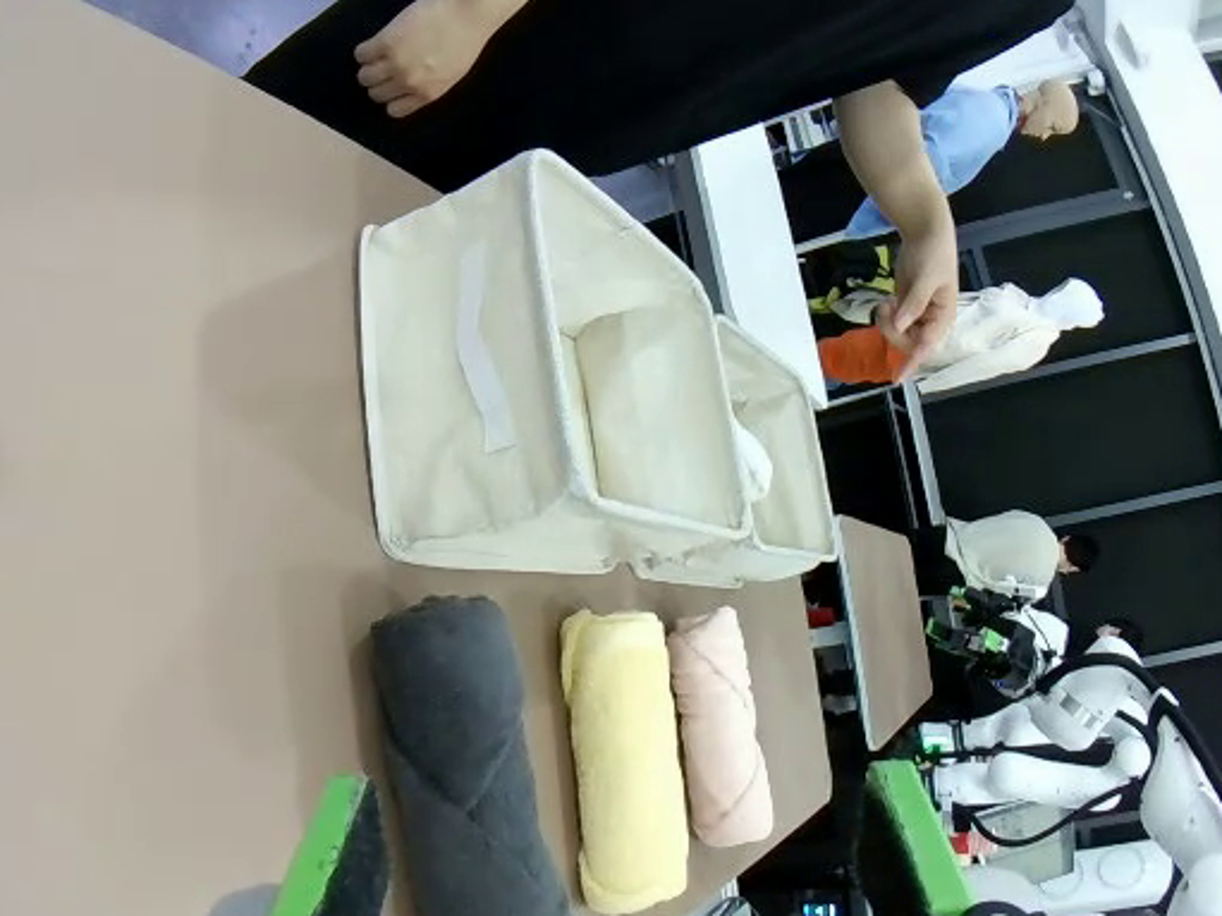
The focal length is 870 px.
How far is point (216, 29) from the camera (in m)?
1.501
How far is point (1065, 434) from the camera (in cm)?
412.0
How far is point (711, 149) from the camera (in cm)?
135.9
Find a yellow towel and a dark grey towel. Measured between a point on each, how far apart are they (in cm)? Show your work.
Yellow towel: at (615, 666), depth ≈ 59.5 cm
Dark grey towel: at (493, 905), depth ≈ 40.8 cm
Gap across the image ≈ 11.6 cm
Depth gap = 59.5 - 40.8 = 18.7 cm
Straight-line distance = √(gap across the image² + depth gap²) = √(11.6² + 18.7²) = 22.0 cm
